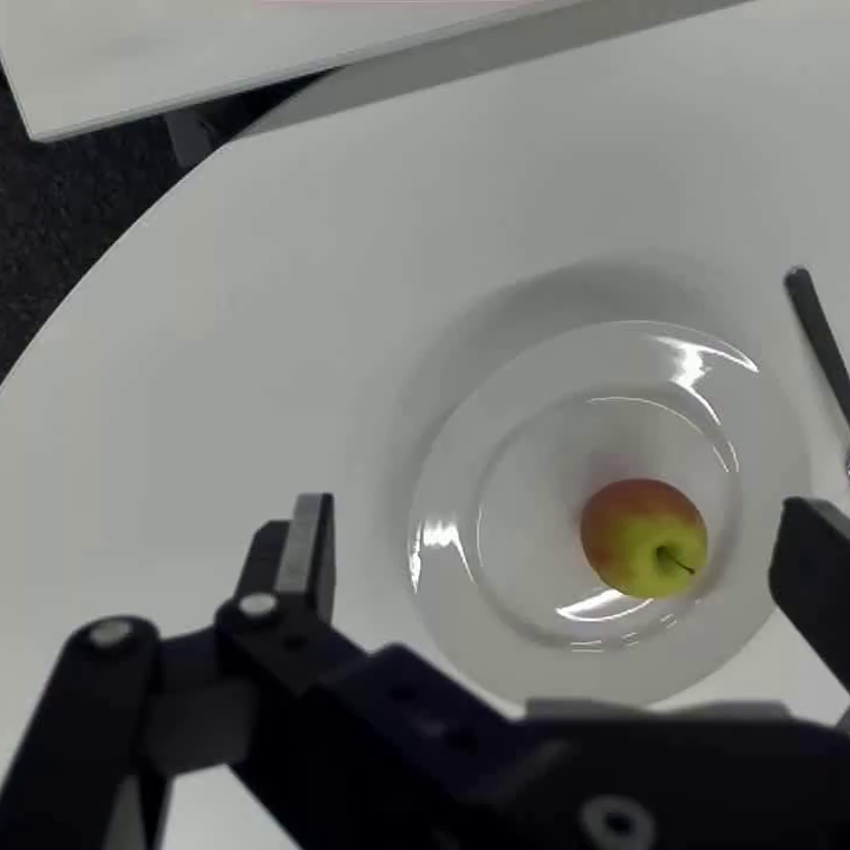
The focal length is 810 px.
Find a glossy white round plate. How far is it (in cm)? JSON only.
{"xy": [579, 353], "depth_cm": 45.8}
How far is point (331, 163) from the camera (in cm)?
43.4
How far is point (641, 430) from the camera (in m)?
0.488
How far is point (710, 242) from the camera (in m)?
0.474
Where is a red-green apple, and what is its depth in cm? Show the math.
Pixel: (645, 537)
Edge pixels: (580, 542), (706, 536)
Span in the image = √((706 − 580)² + (542 − 536)²) = 126 px
Actual span ≈ 6.8 cm
Distance from the camera = focal length × actual span ÷ span in the image = 810 × 6.8 ÷ 126 = 43.7 cm
